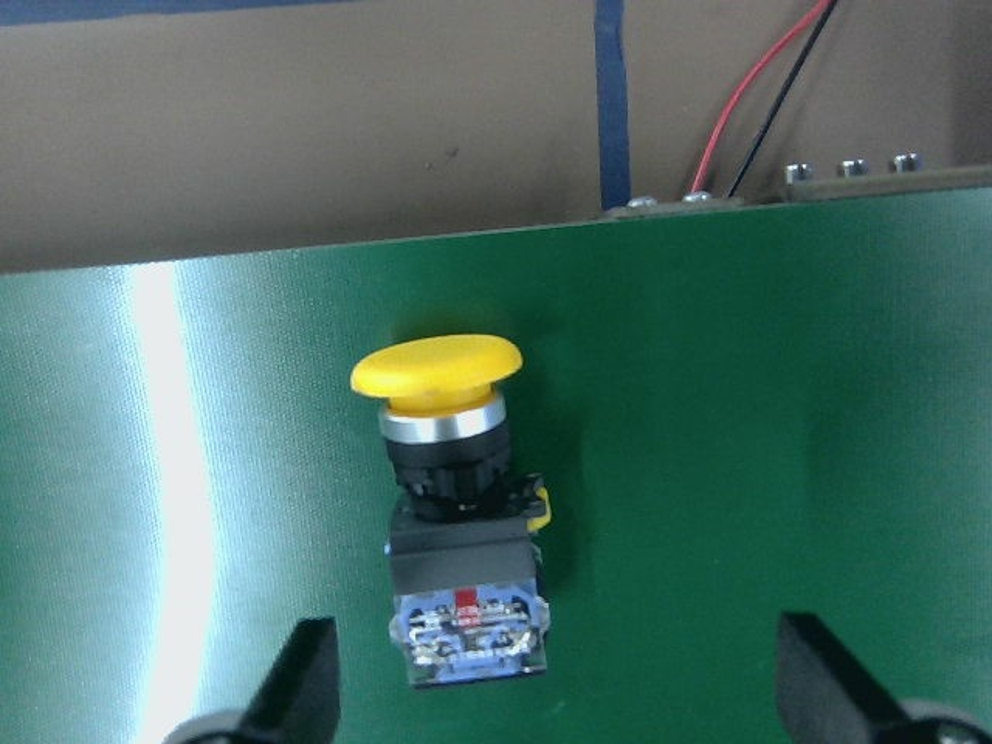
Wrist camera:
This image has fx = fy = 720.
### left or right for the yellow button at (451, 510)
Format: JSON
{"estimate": "left"}

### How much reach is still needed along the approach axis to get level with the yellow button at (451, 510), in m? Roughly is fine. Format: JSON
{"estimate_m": 0.01}

